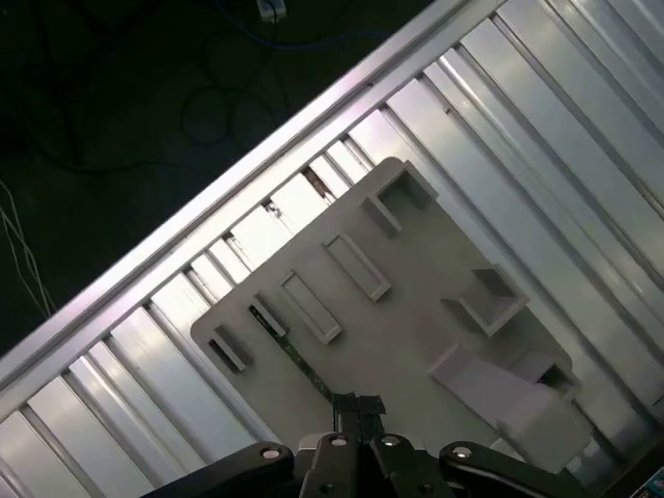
Query: Does the gap between the lens and the memory stick seen at column 289, row 353 exceed 0.2 meters? Yes or no?
Result: yes
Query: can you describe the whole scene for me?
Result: a grey board with several raised frames and holders lies at an angle on a silver, grooved metal surface. a black gripper comes in from the bottom, with a thin dark green strip running from its jaws towards one of the slots. past the edge of the table it's dark, with a few cables on the floor.
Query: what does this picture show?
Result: a black gripper reaches over a grey board with raised slots and holders, with a thin dark green strip in front of its jaws, on a slotted metal table.
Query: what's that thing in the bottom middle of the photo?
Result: it's a black robot gripper with metal screws.
Query: Which is farther out, the point at column 514, row 360 or the point at column 320, row 75? Tell me briefly.
Result: the point at column 320, row 75
